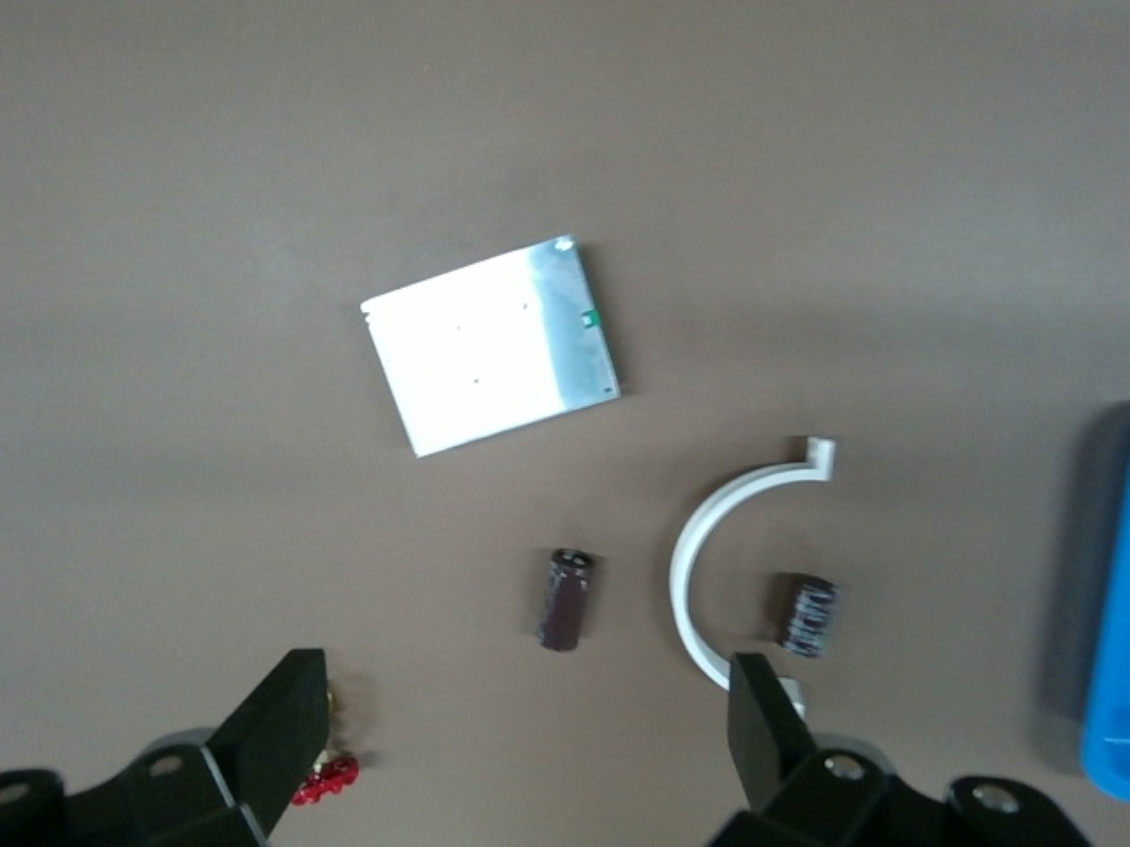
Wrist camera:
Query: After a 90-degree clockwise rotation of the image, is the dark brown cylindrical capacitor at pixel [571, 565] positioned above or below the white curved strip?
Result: above
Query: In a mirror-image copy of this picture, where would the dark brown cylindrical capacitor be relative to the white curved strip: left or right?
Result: right
